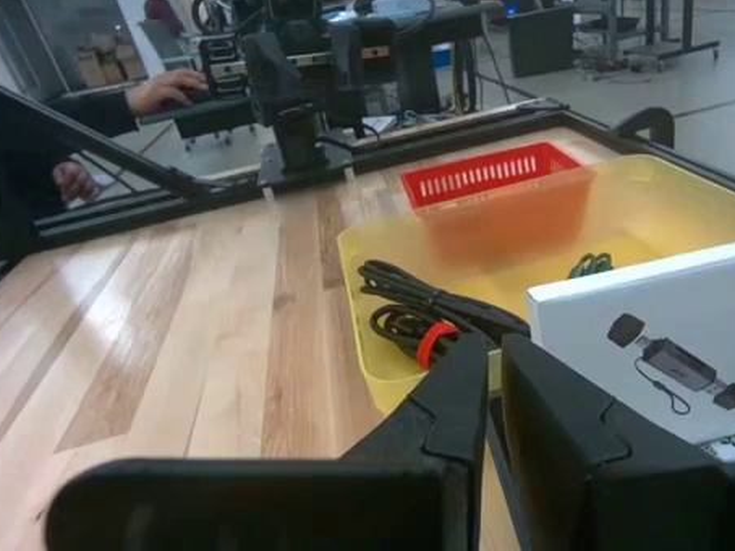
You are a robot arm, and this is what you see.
* **gripper tip distance to the yellow bin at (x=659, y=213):** 35.0 centimetres
